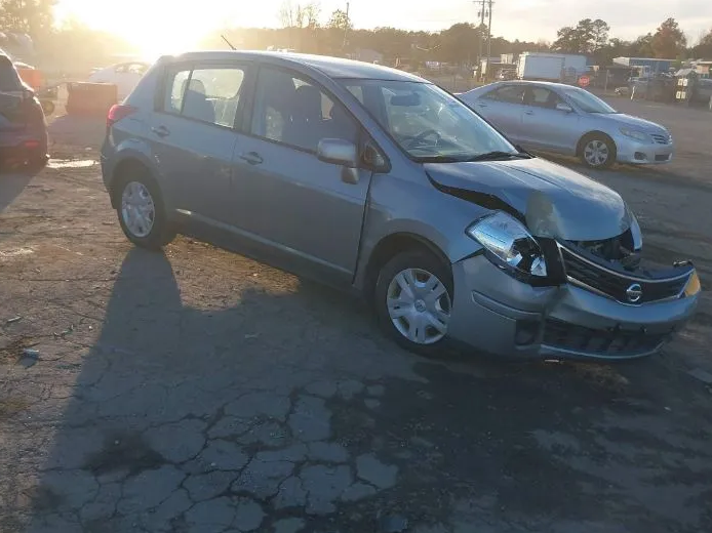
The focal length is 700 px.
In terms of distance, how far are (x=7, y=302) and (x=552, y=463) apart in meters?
3.85

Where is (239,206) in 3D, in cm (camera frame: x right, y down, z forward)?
(-87, -45, 522)

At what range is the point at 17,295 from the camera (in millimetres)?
5127

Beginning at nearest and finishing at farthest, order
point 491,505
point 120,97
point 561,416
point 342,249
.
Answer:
point 491,505 < point 561,416 < point 342,249 < point 120,97

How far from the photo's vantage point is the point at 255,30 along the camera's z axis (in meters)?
48.0

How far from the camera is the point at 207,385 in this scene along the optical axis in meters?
3.96

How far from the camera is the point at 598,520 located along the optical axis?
3.02 metres

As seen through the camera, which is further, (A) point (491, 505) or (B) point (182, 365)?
(B) point (182, 365)

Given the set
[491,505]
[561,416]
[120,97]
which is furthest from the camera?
[120,97]

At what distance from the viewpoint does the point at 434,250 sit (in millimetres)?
4165

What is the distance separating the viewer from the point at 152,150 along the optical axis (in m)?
5.81

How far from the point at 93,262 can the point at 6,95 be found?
13.2 ft

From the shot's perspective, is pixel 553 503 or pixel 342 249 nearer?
pixel 553 503

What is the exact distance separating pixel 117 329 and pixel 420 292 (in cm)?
201

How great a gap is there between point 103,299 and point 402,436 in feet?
8.81

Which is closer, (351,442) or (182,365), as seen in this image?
(351,442)

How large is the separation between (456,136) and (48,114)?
14974 mm

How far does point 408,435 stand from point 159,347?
1.75 metres

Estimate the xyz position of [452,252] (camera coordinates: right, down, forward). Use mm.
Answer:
(557, -80, 4013)

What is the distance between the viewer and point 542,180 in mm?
4483

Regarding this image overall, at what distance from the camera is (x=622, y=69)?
2857 inches

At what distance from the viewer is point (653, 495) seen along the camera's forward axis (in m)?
3.22

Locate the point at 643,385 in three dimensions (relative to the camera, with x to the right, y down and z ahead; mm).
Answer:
(1781, 739, 4335)
